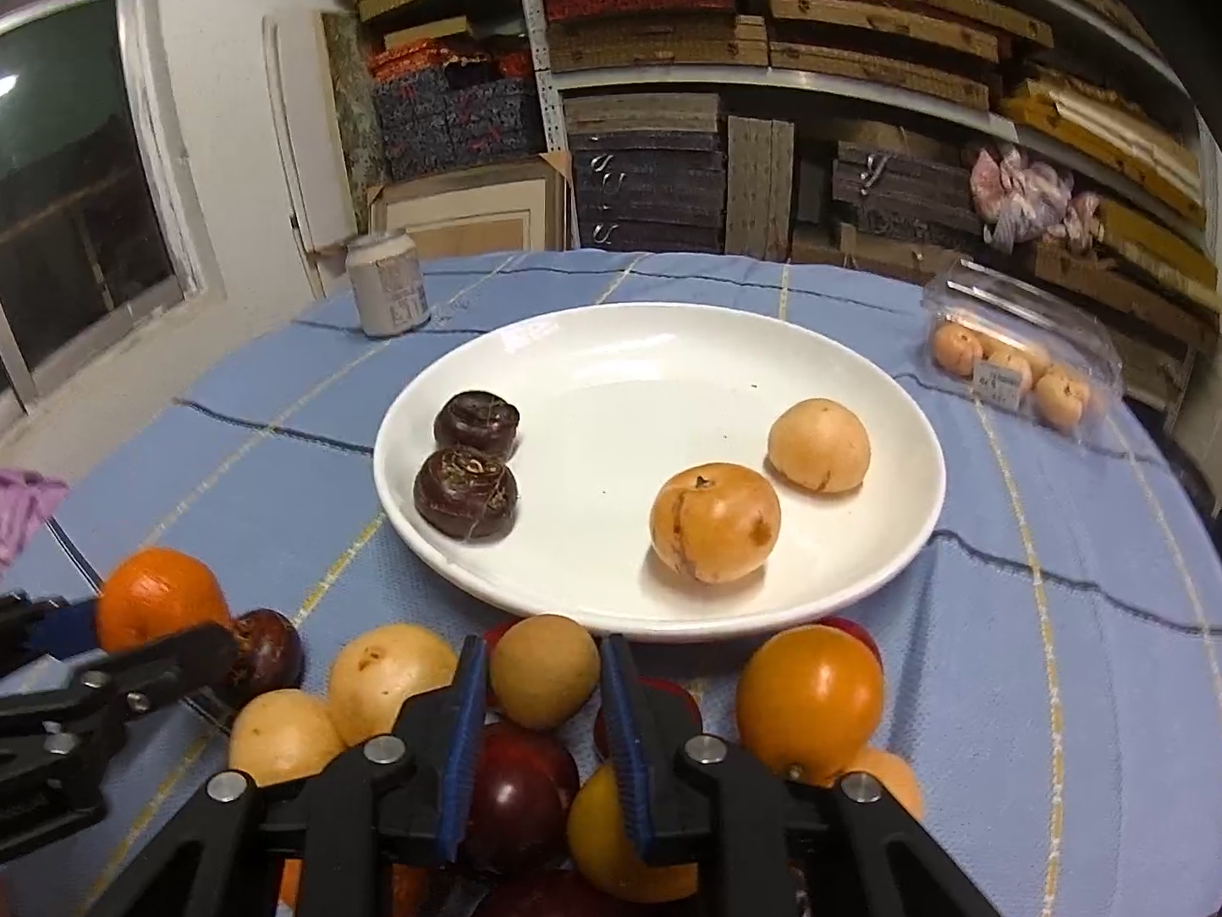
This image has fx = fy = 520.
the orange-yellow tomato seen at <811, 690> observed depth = 99 mm.
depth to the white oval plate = 284 mm.
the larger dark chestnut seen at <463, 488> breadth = 40 mm.
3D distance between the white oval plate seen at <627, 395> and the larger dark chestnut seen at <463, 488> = 132 mm.
